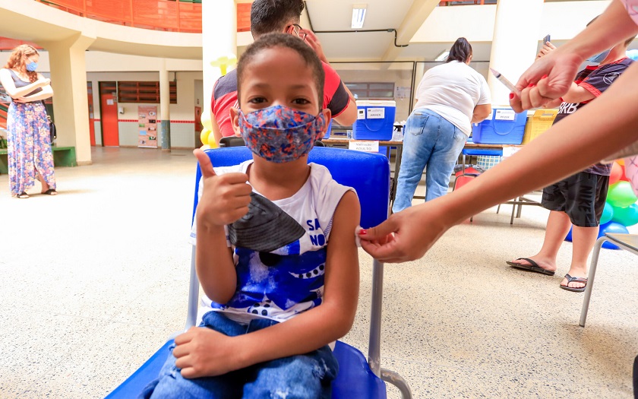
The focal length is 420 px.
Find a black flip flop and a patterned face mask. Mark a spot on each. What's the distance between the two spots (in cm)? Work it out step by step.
Black flip flop: pixel (530, 266), depth ≈ 212.7 cm
Patterned face mask: pixel (280, 132), depth ≈ 68.9 cm
Offset in the image plane ≈ 121.3 cm
Depth offset = 212.7 - 68.9 = 143.8 cm
Total distance = √(offset in the image plane² + depth offset²) = √(121.3² + 143.8²) = 188.1 cm
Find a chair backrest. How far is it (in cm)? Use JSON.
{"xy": [340, 171], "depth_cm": 88.8}
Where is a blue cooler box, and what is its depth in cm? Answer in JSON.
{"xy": [500, 128], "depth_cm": 318.4}
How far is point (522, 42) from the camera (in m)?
4.291
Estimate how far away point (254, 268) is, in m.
0.748
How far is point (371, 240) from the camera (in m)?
0.701
